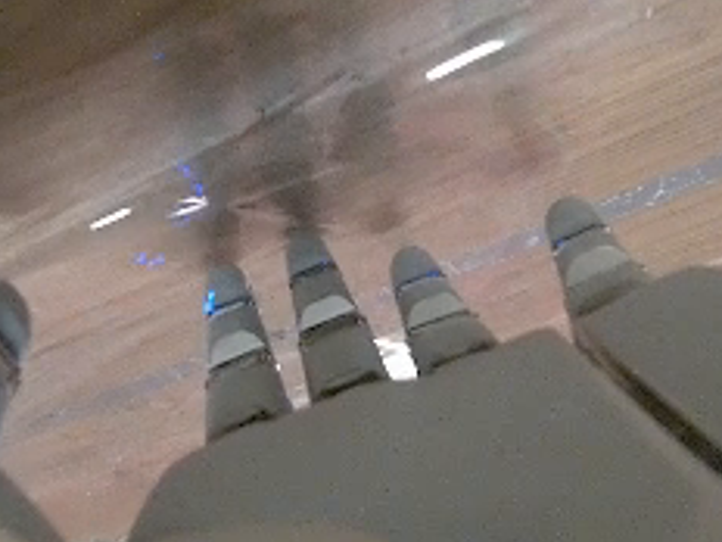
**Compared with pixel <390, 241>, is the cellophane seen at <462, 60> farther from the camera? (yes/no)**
no

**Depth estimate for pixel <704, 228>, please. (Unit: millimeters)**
around 300 millimeters

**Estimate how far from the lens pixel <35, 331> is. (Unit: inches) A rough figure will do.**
around 9 inches

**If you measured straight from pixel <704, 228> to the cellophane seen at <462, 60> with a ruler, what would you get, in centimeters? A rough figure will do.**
around 18 centimeters

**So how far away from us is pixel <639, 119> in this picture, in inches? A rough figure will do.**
around 8 inches

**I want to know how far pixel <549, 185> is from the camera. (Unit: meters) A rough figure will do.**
around 0.23 meters

